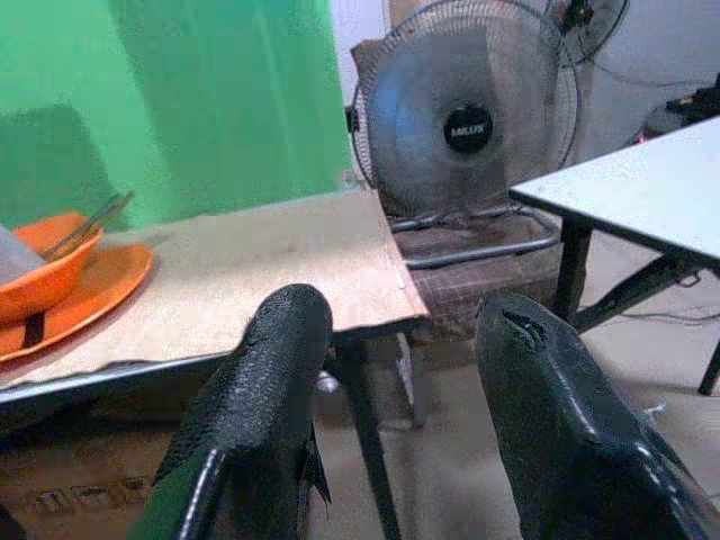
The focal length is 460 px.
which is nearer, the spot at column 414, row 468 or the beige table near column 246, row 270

The beige table near column 246, row 270, I think.

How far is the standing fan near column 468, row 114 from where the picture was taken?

I'd estimate 33.6 inches.

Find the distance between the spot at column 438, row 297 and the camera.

It's 33.4 inches away.

